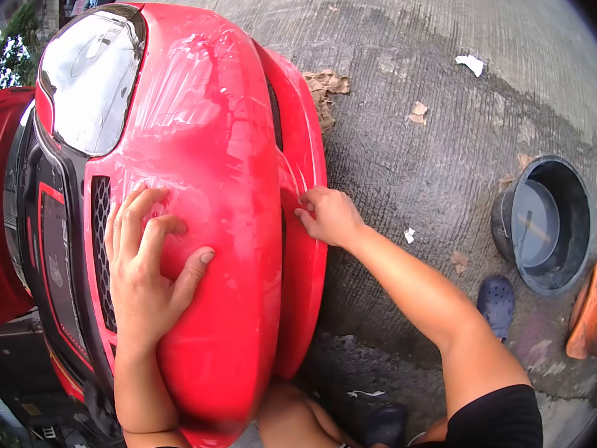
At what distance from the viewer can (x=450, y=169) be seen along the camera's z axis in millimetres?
531

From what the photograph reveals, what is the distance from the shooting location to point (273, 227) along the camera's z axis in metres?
0.30

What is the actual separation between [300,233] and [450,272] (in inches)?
17.17

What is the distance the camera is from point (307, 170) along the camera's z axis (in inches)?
18.73

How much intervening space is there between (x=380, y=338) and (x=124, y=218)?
2.361 ft

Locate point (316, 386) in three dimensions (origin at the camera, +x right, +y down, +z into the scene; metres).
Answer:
(0.066, 0.533, 0.635)

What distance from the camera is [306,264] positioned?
48.7 cm

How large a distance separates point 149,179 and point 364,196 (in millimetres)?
554

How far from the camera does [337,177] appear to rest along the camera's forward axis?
68.4 centimetres

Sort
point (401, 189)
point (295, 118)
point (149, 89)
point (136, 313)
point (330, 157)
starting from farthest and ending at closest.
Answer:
point (330, 157) > point (401, 189) > point (295, 118) > point (149, 89) > point (136, 313)

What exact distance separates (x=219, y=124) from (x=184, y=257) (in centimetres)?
15.6

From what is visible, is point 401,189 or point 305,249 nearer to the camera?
point 305,249

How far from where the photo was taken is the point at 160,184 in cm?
22.4

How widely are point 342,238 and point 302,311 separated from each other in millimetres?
210

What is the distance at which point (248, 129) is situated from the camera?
0.26 metres

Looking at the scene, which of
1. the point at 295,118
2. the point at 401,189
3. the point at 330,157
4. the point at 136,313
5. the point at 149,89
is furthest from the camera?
the point at 330,157

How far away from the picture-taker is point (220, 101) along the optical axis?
0.24 meters

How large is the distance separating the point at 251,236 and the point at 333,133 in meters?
0.54

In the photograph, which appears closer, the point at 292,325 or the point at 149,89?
the point at 149,89

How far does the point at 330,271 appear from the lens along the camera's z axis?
0.70 m

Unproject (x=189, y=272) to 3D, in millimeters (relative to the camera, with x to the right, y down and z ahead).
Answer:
(-110, 49, 216)

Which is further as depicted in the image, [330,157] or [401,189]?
[330,157]

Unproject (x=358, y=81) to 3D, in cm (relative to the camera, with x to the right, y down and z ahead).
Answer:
(19.3, -44.9, 62.6)
